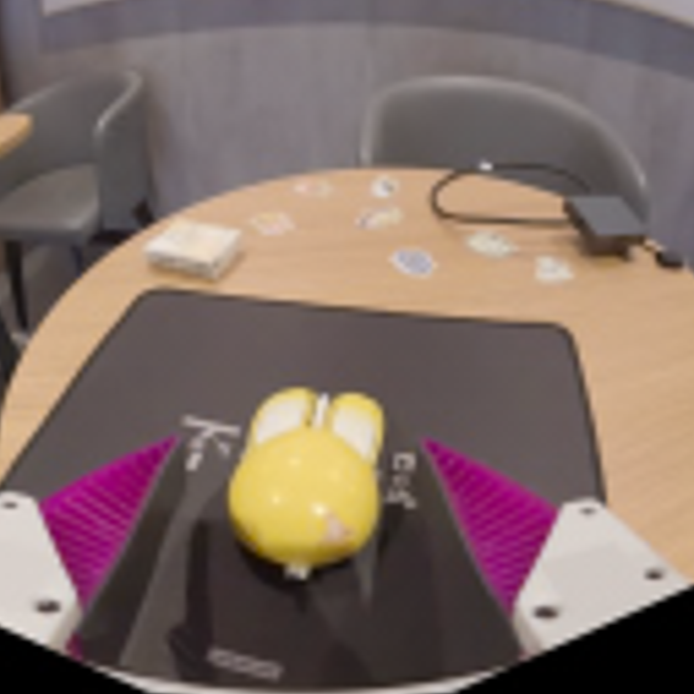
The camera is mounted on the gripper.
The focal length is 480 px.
Q1. Give me the depth of the point at 24,51. Tell me briefly.
A1. It's 1279 millimetres away.

Q2. Next: depth of the point at 112,24 minus depth of the point at 554,112. Tell me briefly.
A2. The gap is 226 millimetres.

Q3. Relative to the camera, is the point at 330,210 farther off than the point at 603,297? Return a boolean.
A3. True

Q4. Let me check the distance from the point at 554,112 to the point at 24,51. Tell me briefly.
A4. I get 1888 millimetres.

Q5. which one is more distant the point at 68,226 or the point at 101,112
Tell me briefly.
A5. The point at 101,112 is further.

Q6. I want to know how far the point at 101,112 is from the point at 330,210. Tell me briefly.
A6. Straight line: 1455 millimetres.

